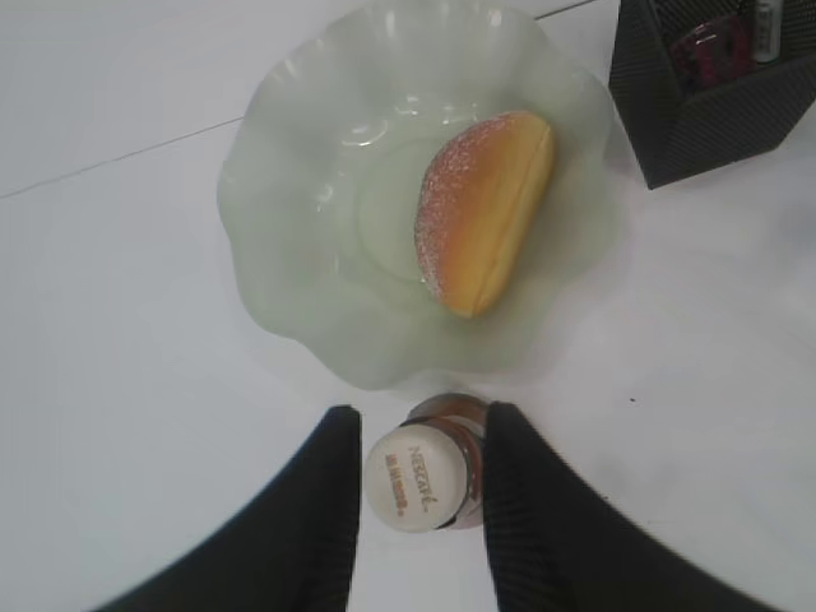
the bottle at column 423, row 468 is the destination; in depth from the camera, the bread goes closer
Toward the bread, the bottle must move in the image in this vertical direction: up.
